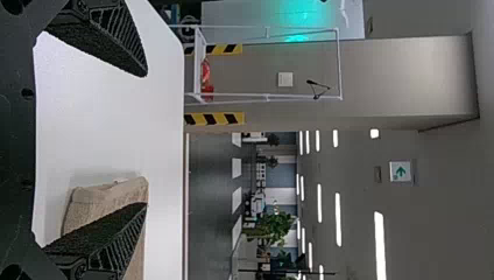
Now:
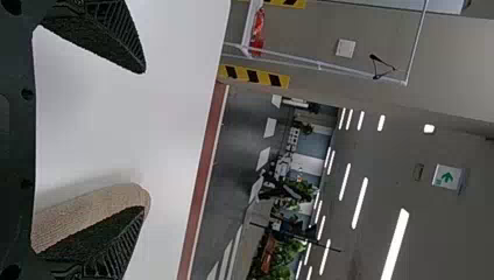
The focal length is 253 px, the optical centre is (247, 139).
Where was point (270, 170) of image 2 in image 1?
[247, 210]
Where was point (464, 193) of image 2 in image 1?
[418, 182]
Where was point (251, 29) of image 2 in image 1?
[199, 78]
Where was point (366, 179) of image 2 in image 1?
[337, 194]
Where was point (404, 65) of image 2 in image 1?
[336, 83]
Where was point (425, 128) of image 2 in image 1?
[372, 134]
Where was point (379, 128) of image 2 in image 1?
[335, 145]
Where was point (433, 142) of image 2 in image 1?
[381, 145]
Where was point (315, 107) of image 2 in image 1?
[274, 140]
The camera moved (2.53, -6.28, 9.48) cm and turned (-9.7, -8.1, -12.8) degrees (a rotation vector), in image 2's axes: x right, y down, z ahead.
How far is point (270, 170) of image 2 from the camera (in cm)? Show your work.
Same point in image 1: (247, 210)
Lens distortion: small
Without the rotation = (247, 210) rotated by (9.7, 8.1, 12.8) degrees = (272, 168)
Disparity in x = 272 - 270 = 2 px, too small to triangulate
Depth ~ 957.5 cm
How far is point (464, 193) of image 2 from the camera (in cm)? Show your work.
Same point in image 1: (418, 182)
Lens distortion: small
Without the rotation = (418, 182) rotated by (9.7, 8.1, 12.8) degrees = (459, 185)
Disparity in y = 185 - 193 = -8 px, too small to triangulate
Depth ~ 251.3 cm
